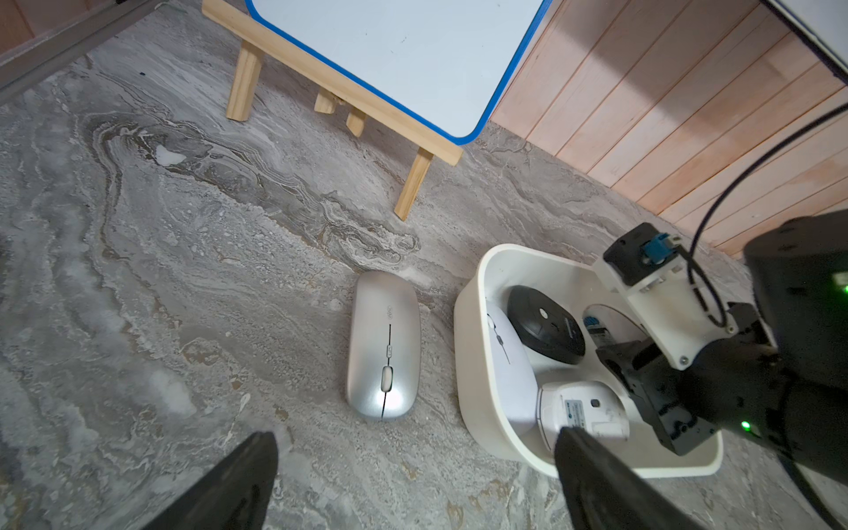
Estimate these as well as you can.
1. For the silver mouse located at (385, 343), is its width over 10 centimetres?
no
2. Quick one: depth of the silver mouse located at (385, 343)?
21.8 centimetres
